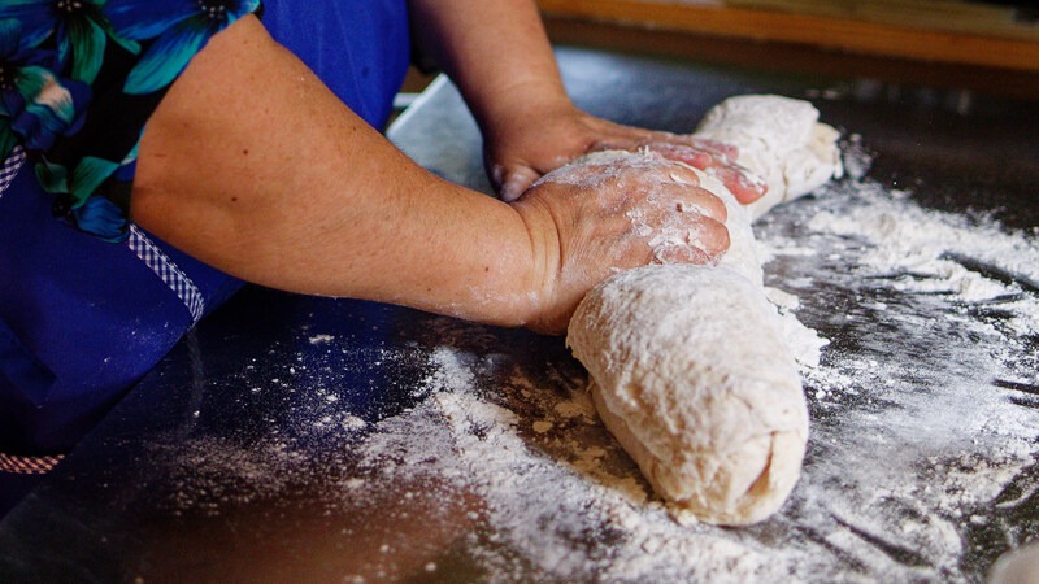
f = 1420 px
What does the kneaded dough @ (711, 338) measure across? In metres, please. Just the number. 0.165
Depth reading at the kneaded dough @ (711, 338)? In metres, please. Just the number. 1.048
